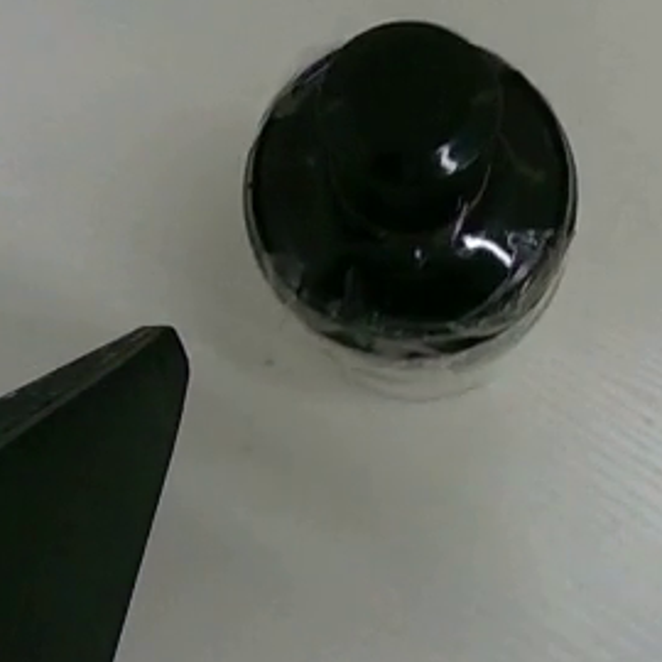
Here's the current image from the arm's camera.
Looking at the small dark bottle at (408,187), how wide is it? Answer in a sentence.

The real-world width of the small dark bottle at (408,187) is close to 2.2 inches.

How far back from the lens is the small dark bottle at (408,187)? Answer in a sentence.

The small dark bottle at (408,187) sits 5.3 inches from the camera.

